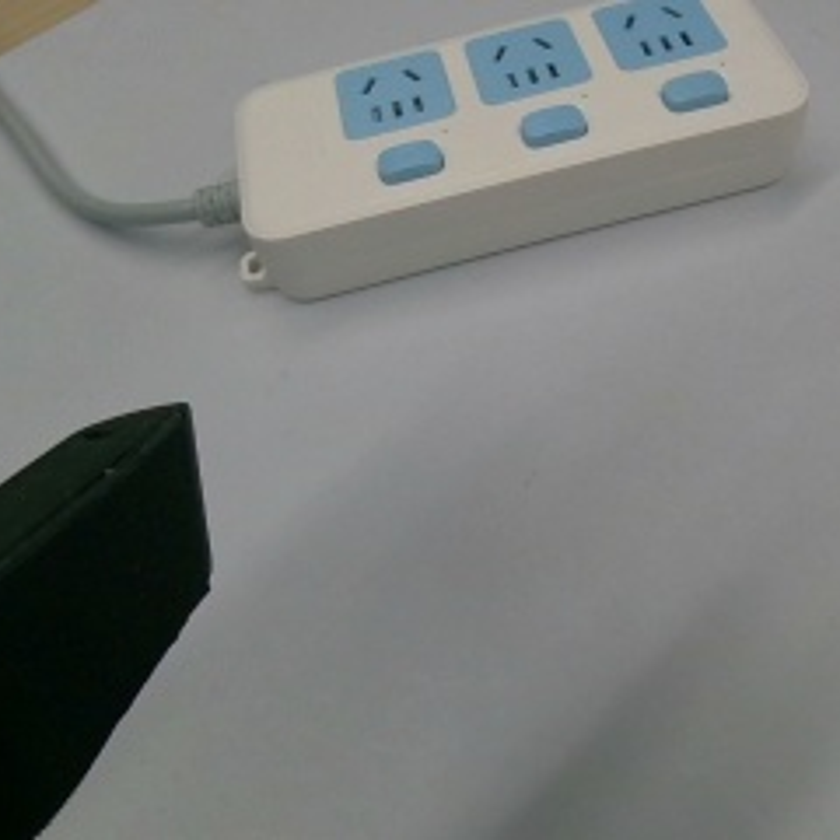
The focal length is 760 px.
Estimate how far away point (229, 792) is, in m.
0.167
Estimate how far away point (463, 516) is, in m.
0.194
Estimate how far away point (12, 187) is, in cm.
27.3
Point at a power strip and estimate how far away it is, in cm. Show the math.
Pixel: (586, 117)
Edges: (243, 204), (797, 68)
Size in pixels = √((797 − 243)² + (204 − 68)²) = 570 px
Real size ≈ 16.6 cm
Distance from the camera = focal length × real size ÷ size in pixels = 760 × 16.6 ÷ 570 = 22.1 cm
